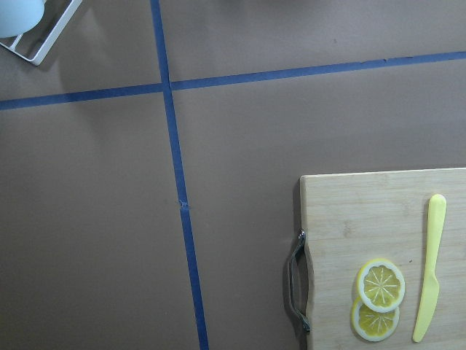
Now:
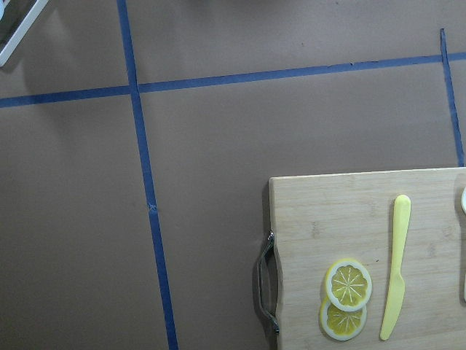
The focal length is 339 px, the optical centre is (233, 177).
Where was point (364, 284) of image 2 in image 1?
[397, 285]
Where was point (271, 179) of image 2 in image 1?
[302, 177]
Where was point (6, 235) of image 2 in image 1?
[42, 231]
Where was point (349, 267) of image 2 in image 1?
[381, 267]
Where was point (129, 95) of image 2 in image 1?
[161, 93]
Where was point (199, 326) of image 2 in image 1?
[230, 323]
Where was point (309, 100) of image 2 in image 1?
[341, 98]
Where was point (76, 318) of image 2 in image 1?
[109, 313]
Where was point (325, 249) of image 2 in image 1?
[358, 248]
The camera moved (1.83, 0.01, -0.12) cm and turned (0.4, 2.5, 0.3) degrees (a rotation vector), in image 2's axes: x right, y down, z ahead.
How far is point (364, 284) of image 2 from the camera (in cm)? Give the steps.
In image 1: (397, 285)
Lens distortion: small
Without the rotation = (397, 285) rotated by (-0.4, -2.5, -0.3) degrees = (380, 285)
Disparity in x = 380 − 364 = 16 px
Pixels from centre = 380 − 233 = 147 px
Depth = (focal length × move right − pixels from centre × move ahead) ÷ disparity = (339 × 1.83 − 147 × (-0.12)) ÷ 16 = (620.37 − (-17.64)) ÷ 16 = 638.01 ÷ 16 = 39.9 cm
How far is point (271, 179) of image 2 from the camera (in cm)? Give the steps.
In image 1: (302, 177)
Lens distortion: small
Without the rotation = (302, 177) rotated by (-0.4, -2.5, -0.3) degrees = (287, 179)
Disparity in x = 287 − 271 = 16 px
Pixels from centre = 287 − 233 = 54 px
Depth = (focal length × move right − pixels from centre × move ahead) ÷ disparity = (339 × 1.83 − 54 × (-0.12)) ÷ 16 = (620.37 − (-6.48)) ÷ 16 = 626.85 ÷ 16 = 39.2 cm
